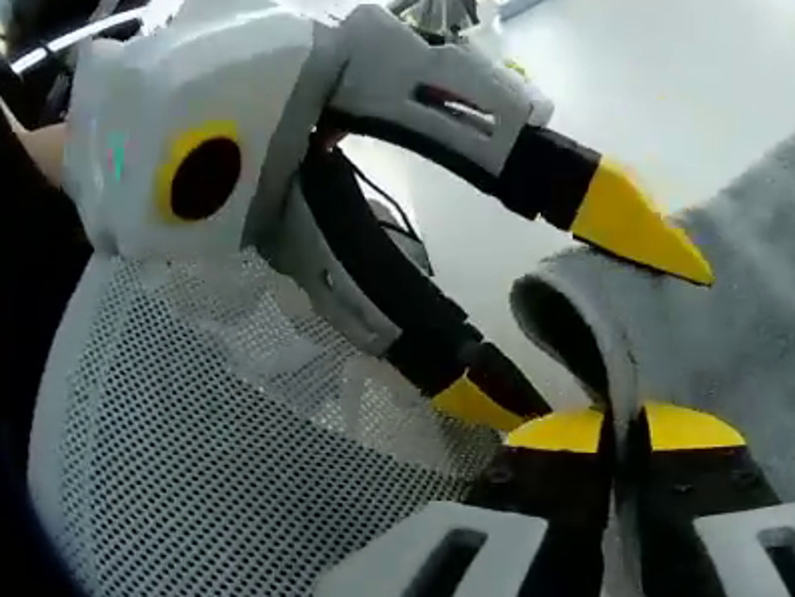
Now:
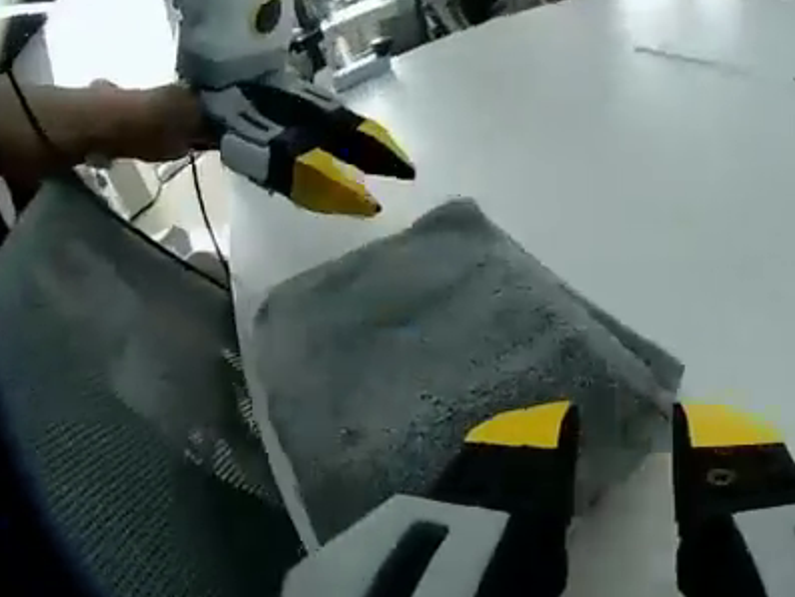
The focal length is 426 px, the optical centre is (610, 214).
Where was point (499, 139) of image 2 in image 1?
[730, 52]
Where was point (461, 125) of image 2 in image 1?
[677, 39]
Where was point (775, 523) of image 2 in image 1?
on the gripper
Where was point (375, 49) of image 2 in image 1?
out of view
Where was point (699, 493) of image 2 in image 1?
on the gripper
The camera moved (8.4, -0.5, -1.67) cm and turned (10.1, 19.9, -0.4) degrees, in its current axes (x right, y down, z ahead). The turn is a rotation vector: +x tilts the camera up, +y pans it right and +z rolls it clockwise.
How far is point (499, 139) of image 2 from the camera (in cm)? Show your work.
Match in image 1: (730, 52)
Lens distortion: too large to triangulate
Estimated depth ≈ 38.8 cm
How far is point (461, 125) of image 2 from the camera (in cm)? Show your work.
Match in image 1: (677, 39)
Lens distortion: too large to triangulate
Estimated depth ≈ 42.2 cm
